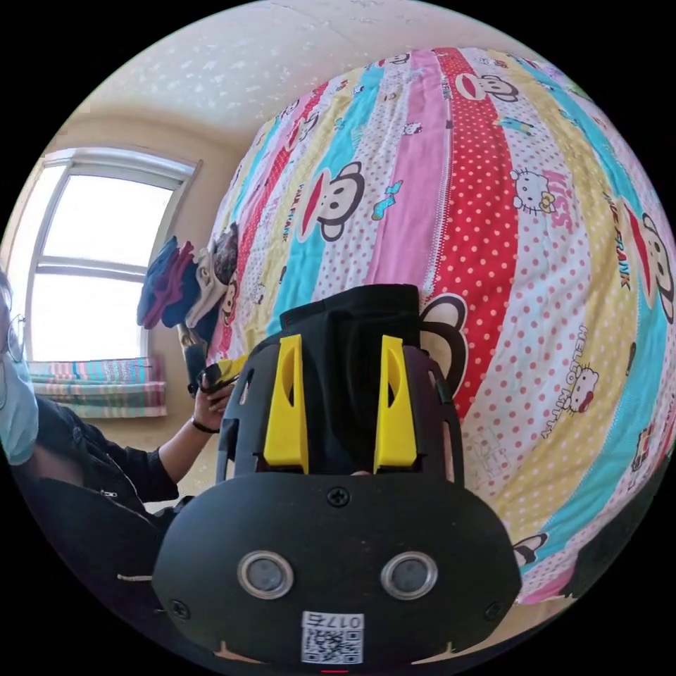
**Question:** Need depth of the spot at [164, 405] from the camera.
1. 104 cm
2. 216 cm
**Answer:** 1

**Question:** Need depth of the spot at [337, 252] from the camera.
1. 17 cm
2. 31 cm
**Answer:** 2

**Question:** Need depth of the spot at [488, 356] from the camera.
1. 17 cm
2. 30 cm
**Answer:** 1

